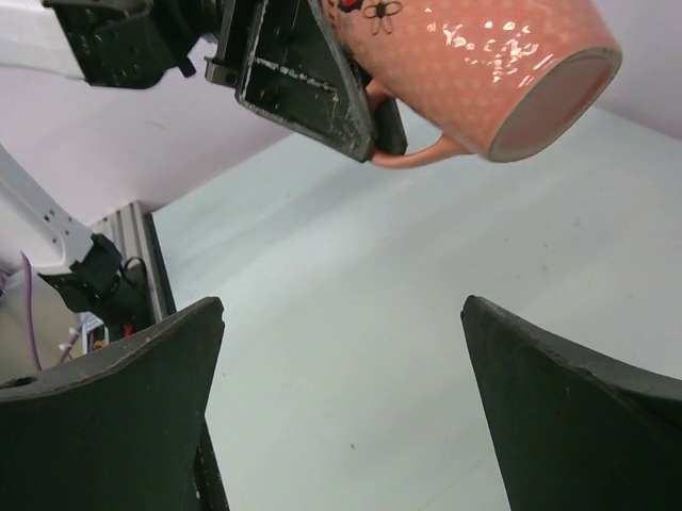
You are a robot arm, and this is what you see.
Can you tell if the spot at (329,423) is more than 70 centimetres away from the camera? no
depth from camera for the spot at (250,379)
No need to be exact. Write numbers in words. fifty-one centimetres
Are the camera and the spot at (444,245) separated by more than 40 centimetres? yes
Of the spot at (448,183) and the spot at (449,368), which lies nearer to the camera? the spot at (449,368)
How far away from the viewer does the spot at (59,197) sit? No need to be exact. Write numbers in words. seventy-nine centimetres
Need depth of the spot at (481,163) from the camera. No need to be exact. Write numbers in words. sixty-three centimetres
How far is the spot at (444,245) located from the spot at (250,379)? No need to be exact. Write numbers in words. thirty centimetres
